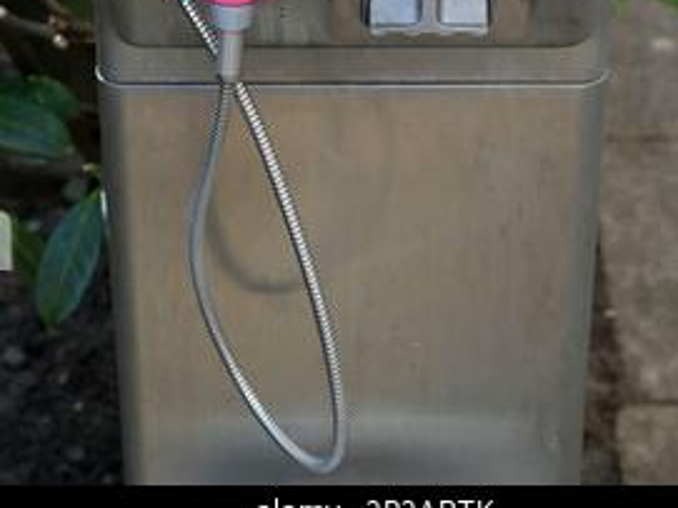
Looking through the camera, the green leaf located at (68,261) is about 6 feet away.
